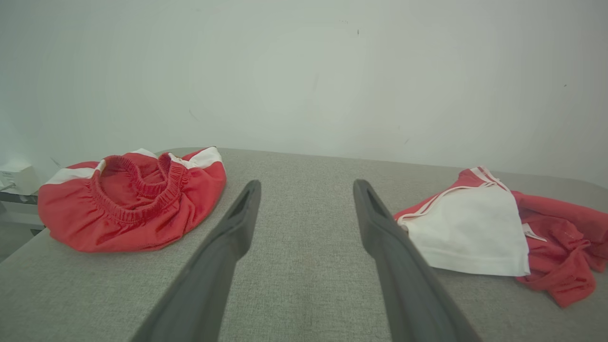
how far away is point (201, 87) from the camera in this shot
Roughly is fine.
56 centimeters
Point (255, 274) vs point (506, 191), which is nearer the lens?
point (255, 274)
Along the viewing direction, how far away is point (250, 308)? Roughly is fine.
19 centimeters
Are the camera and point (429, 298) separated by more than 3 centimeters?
yes
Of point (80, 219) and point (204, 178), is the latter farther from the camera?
yes
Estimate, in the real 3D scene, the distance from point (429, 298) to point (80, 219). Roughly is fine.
30 centimeters
